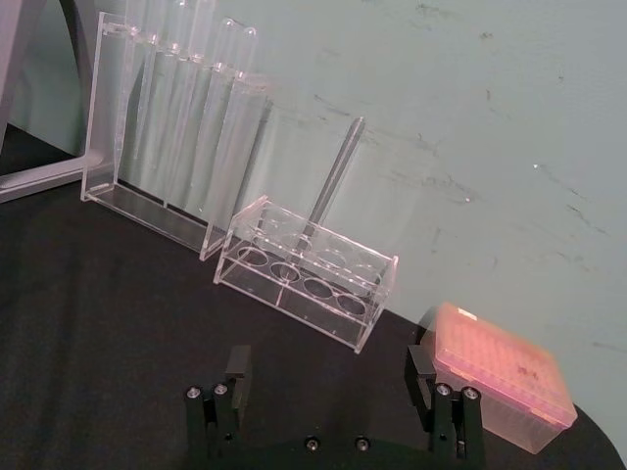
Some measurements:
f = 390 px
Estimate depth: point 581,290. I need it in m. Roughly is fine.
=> Roughly 0.37 meters.
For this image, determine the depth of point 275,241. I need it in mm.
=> Roughly 429 millimeters.
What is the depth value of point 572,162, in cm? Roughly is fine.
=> Roughly 33 centimeters.
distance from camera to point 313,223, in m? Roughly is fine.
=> Roughly 0.42 meters.
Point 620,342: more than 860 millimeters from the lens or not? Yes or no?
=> No.
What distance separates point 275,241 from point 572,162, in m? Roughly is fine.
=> Roughly 0.29 meters.
